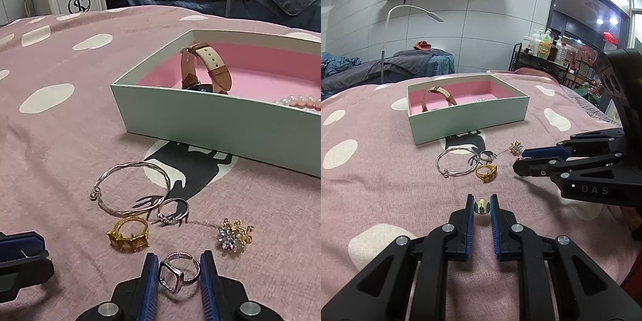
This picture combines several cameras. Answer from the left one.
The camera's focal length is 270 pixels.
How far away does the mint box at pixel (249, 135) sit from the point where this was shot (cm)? 16.8 cm
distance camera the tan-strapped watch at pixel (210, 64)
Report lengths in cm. 20.5 cm
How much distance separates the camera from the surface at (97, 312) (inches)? 2.9 in
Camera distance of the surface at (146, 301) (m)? 0.081 m
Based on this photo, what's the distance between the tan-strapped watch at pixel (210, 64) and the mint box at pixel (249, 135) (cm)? 7.5 cm
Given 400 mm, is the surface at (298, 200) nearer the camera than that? yes
